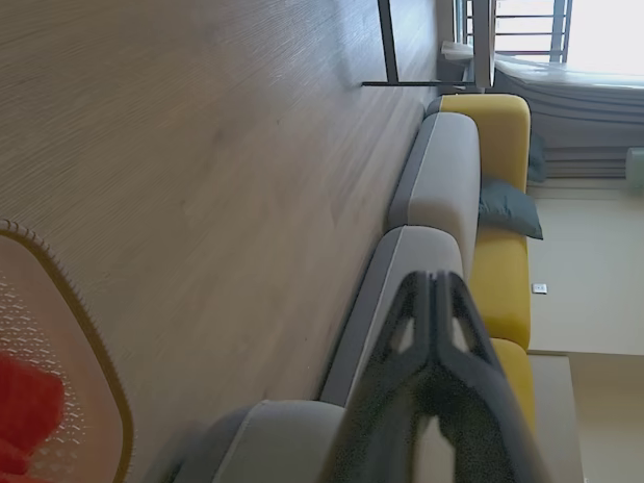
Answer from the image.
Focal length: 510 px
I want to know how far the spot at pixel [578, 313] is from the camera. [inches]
101.1 in
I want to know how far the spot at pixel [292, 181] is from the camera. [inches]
49.6 in
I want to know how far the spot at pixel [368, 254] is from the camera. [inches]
74.4 in
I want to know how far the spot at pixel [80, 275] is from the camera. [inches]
27.2 in
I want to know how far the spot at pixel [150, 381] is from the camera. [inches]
32.1 in
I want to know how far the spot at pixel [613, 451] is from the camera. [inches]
86.3 in
